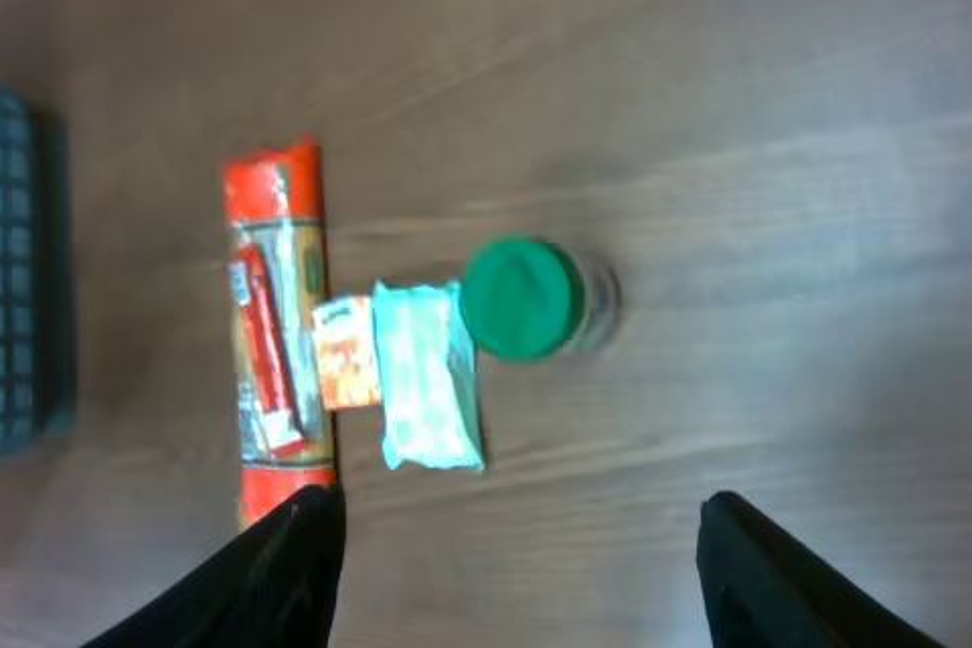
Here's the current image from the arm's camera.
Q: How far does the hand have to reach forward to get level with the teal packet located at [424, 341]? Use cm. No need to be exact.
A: 31 cm
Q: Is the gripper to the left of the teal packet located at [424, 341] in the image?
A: no
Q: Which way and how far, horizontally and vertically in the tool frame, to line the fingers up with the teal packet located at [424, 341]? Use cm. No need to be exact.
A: left 7 cm; down 15 cm
